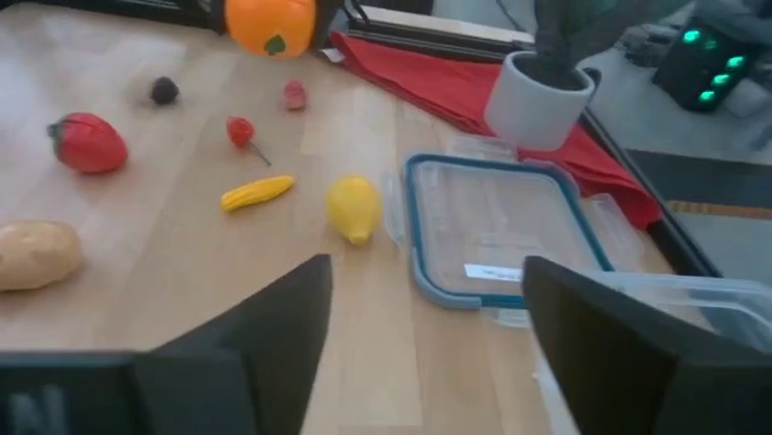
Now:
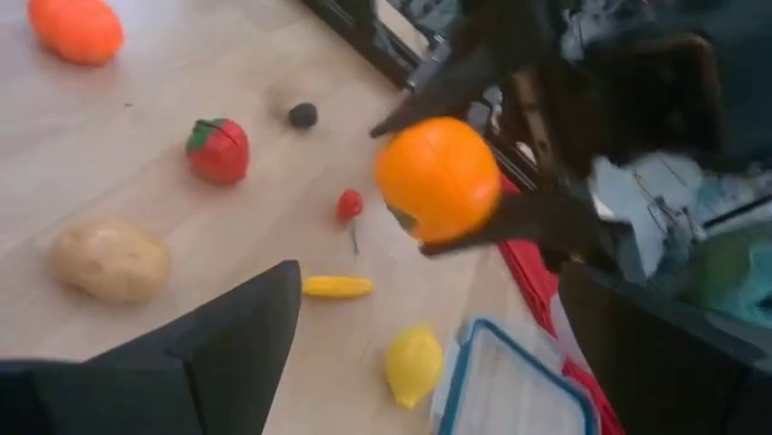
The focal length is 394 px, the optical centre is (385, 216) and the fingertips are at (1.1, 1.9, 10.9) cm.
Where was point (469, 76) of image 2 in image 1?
out of view
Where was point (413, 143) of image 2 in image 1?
out of view
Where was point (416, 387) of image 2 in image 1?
[360, 217]
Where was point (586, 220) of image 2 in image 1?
out of view
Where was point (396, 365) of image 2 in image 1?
[334, 211]
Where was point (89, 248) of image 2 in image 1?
out of view
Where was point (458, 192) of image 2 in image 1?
out of view
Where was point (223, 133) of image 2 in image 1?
[77, 123]
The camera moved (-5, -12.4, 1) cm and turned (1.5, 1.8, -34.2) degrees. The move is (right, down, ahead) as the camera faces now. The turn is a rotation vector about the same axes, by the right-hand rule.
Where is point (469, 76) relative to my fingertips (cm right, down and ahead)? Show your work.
Same point in image 1: out of view, so can't triangulate
Depth by eye ≈ 16.5 cm
Right of the camera = (x - centre x) · depth / focal length = (469 - 385) · 16.5 / 394 = 3.5 cm
Down from the camera = (y - centre y) · depth / focal length = (76 - 216) · 16.5 / 394 = -5.9 cm
Offset = (right, down, depth) - fingertips = (3.5, -5.9, 16.5) - (1.1, 1.9, 10.9) = (2.4, -7.8, 5.6) cm
Would closing now pinch that exact spot? no
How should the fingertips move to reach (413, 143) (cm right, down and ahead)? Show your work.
Same point in image 1: out of view, so can't triangulate
Depth by eye ≈ 15.7 cm
Right of the camera = (x - centre x) · depth / focal length = (413 - 385) · 15.7 / 394 = 1.1 cm
Down from the camera = (y - centre y) · depth / focal length = (143 - 216) · 15.7 / 394 = -2.9 cm
Offset = (right, down, depth) - fingertips = (1.1, -2.9, 15.7) - (1.1, 1.9, 10.9) = (0.0, -4.8, 4.8) cm
Would closing now pinch that exact spot? no
